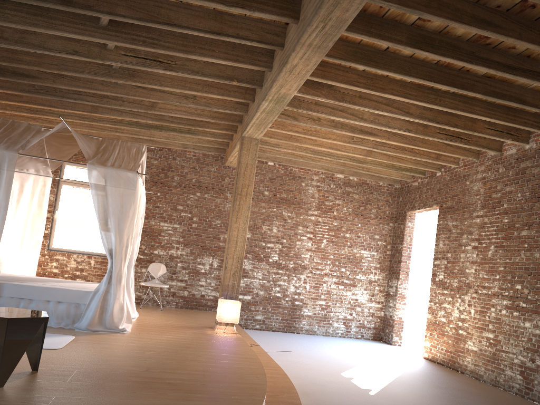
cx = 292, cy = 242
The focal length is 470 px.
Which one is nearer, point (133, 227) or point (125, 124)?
point (133, 227)

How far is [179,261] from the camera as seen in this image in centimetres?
973

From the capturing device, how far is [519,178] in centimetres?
716

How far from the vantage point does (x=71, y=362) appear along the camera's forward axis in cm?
419

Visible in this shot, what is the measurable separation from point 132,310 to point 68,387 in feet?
13.2

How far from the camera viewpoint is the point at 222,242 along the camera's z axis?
998 centimetres

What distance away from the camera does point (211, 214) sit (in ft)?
32.6

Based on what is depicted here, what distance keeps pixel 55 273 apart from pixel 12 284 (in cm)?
349

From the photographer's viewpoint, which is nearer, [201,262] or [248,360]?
[248,360]

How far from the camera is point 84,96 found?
7101mm

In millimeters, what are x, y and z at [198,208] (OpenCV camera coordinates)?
(-2021, -736, 9862)

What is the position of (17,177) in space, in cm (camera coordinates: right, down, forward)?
(-443, -104, 745)

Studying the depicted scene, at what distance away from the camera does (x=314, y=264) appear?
10493 millimetres

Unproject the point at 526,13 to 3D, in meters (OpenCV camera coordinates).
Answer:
(2.10, -2.07, 4.21)

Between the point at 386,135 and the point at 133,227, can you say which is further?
the point at 386,135

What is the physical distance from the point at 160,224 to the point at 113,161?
343 centimetres

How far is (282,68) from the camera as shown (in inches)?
190

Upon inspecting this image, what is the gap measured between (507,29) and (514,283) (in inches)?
157

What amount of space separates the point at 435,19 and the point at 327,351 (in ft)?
19.4

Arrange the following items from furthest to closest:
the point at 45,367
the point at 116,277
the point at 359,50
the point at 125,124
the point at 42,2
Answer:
the point at 125,124, the point at 116,277, the point at 359,50, the point at 42,2, the point at 45,367

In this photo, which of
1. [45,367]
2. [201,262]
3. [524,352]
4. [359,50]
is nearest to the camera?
[45,367]

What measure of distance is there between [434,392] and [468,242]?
306 cm

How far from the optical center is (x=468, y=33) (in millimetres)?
4639
